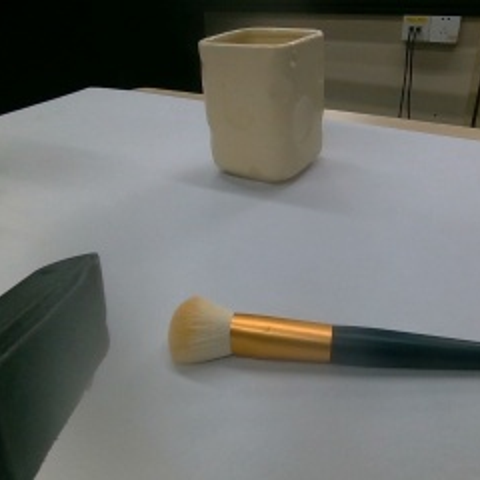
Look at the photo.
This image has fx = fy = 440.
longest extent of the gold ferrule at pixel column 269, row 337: 45 millimetres.
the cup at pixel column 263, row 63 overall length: 135 millimetres.
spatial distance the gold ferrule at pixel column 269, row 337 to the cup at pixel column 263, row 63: 201 millimetres.
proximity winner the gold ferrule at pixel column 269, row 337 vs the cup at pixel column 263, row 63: The gold ferrule.
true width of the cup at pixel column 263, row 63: 94 millimetres.
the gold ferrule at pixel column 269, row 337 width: 19 millimetres.
